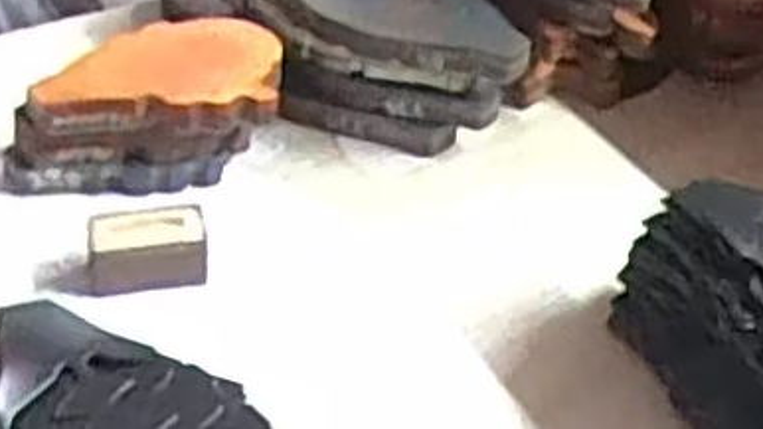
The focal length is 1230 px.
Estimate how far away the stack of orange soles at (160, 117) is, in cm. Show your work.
Opposite edges: (17, 108), (278, 108)
Real size ~ 17.0 cm
Size in pixels = 278 - 17 = 261 px
Distance from the camera = focal length * real size / size in pixels = 1230 * 17.0 / 261 = 80.1 cm
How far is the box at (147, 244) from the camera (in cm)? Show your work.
Opposite edges: (87, 257), (207, 243)
Real size ~ 7.0 cm
Size in pixels = sqrt((207 - 87)**2 + (257 - 243)**2) = 121 px
Distance from the camera = focal length * real size / size in pixels = 1230 * 7.0 / 121 = 71.2 cm
